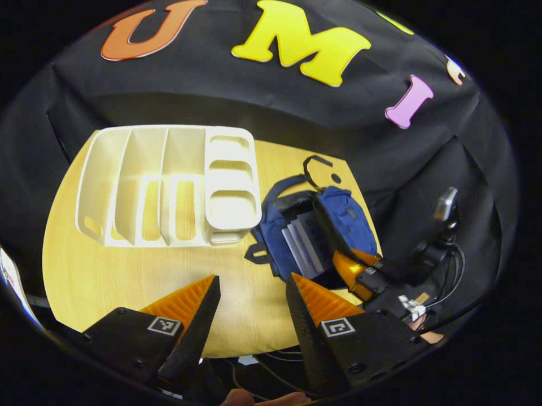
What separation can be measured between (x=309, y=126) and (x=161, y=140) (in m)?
0.498

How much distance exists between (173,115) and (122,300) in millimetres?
638

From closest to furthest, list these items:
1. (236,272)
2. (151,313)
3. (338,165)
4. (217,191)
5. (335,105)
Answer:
1. (151,313)
2. (217,191)
3. (236,272)
4. (335,105)
5. (338,165)

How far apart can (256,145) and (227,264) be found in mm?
487

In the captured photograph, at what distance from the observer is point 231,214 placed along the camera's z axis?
1.023 feet

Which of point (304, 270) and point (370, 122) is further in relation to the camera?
point (370, 122)

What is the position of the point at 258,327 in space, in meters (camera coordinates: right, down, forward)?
(-0.021, 0.338, 0.331)

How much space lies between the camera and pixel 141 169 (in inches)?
15.08

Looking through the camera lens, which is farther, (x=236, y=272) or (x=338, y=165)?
(x=338, y=165)

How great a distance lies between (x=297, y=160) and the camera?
68.6 centimetres

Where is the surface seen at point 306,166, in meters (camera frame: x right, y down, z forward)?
(0.140, -0.164, 0.682)

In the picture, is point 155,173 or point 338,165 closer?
point 155,173

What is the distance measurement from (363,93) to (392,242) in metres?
0.999

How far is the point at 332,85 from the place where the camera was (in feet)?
1.376

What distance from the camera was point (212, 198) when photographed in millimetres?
304

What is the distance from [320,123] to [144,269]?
0.732 m

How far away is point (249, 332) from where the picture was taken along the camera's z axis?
0.316 m

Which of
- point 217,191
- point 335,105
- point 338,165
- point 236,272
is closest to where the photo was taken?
point 217,191

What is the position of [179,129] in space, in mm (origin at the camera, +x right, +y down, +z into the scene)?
(-192, -181, 319)

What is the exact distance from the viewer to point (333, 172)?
2.437 feet

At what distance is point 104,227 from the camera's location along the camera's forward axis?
29.1cm

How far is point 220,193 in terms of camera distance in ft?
1.051

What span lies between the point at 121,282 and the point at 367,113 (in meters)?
0.925
